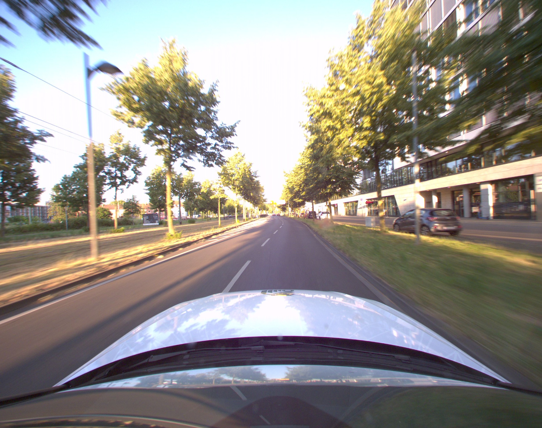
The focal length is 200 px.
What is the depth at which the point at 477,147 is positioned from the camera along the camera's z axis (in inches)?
217

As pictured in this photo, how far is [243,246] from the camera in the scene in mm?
9144

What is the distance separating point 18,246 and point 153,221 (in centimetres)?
3604

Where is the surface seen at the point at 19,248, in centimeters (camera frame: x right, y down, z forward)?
(-1394, 190, 1106)

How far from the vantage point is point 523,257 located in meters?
4.93

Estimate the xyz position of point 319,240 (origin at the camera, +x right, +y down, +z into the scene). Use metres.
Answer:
(2.36, 1.44, 10.71)

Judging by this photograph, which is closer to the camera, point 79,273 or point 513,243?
point 79,273

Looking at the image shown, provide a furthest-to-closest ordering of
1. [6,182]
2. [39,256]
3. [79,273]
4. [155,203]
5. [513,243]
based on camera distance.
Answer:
[155,203], [6,182], [39,256], [513,243], [79,273]

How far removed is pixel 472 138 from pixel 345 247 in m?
4.33

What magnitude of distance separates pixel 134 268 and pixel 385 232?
37.6 ft

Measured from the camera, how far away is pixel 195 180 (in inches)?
1678

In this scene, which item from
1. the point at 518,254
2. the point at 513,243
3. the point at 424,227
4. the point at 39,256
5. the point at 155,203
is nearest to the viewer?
the point at 518,254

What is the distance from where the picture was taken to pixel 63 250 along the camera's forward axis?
9079mm

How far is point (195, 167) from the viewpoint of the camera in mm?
12008

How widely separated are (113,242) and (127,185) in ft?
51.9

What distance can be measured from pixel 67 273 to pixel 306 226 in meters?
19.3

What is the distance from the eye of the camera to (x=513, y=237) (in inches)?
356

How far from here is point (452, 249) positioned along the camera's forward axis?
19.2 feet

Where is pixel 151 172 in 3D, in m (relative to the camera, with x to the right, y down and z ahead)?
(-18.40, -5.97, 30.33)

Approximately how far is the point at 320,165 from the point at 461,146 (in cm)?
541

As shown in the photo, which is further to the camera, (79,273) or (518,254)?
(518,254)

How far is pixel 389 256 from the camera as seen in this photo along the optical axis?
5360mm

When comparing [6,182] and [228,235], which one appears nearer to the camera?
[228,235]
